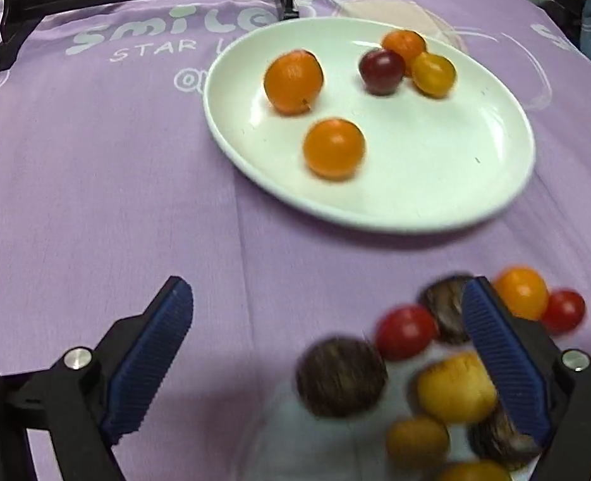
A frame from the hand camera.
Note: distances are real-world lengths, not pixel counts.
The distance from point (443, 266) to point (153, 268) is 17 cm.
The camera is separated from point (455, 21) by 39 cm.
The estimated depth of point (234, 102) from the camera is 27 cm.
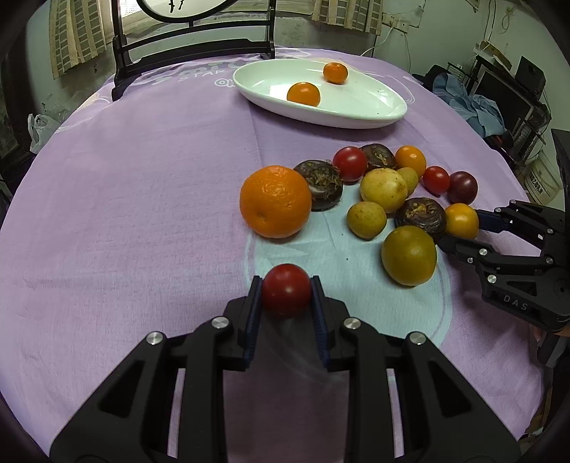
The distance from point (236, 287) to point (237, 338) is 6 cm.
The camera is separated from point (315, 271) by 14 cm.
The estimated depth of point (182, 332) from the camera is 11 cm.
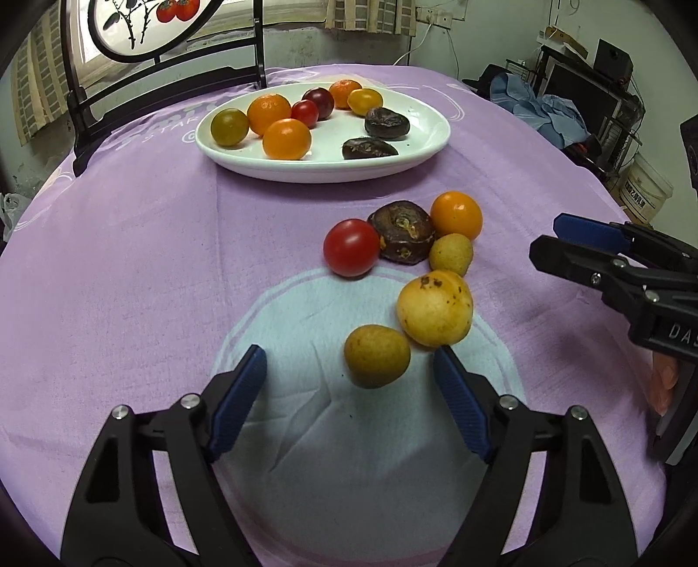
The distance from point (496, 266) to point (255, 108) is 25 cm.
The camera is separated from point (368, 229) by 14 cm.
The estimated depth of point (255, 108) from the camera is 21 cm.
